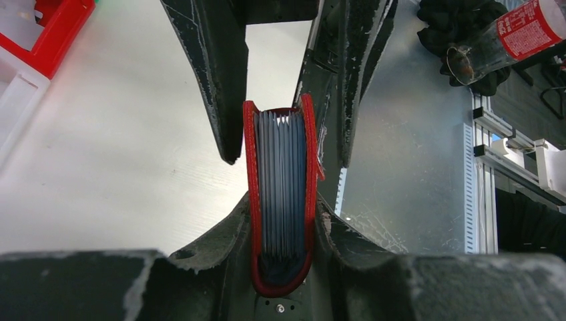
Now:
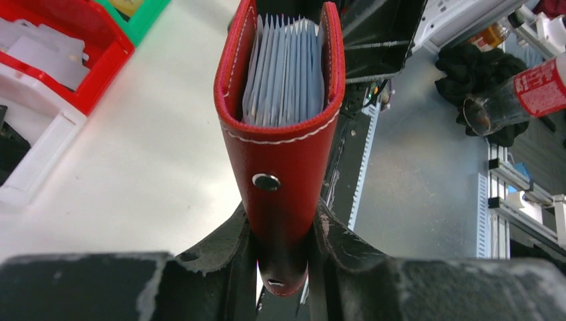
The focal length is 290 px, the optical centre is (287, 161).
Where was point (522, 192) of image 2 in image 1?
[506, 139]
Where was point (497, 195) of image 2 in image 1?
[482, 143]
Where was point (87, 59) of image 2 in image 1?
[40, 16]
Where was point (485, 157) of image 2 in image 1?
[469, 107]
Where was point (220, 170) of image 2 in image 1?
[203, 131]
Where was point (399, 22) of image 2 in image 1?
moved
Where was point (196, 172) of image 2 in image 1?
[178, 134]
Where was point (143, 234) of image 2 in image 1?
[129, 201]
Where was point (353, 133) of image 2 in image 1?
[337, 87]
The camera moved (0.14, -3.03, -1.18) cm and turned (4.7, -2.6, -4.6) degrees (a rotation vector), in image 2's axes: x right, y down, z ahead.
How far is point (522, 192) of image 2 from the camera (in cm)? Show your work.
Same point in image 1: (506, 139)
Lens distortion: small
Corrected for the turn = (506, 139) rotated by (-4.7, 2.6, 4.6) degrees = (527, 181)
Parallax in y = 181 - 192 = -11 px
Pixels from centre = 181 - 161 = 20 px
Depth = (focal length * move down - pixels from centre * move ahead) / parallax = (290 * (-3.03) - 20 * (-1.18)) / (-11) = (-878.7 - (-23.6)) / (-11) = -855.1 / (-11) = 77.7 cm
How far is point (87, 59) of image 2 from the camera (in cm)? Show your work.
Same point in image 1: (40, 16)
Lens distortion: small
Corrected for the turn = (40, 16) rotated by (-4.7, 2.6, 4.6) degrees = (81, 32)
Parallax in y = 32 - 59 = -27 px
Pixels from centre = 32 - 161 = -129 px
Depth = (focal length * move down - pixels from centre * move ahead) / parallax = (290 * (-3.03) - (-129) * (-1.18)) / (-27) = (-878.7 - 152.22) / (-27) = -1030.92 / (-27) = 38.2 cm
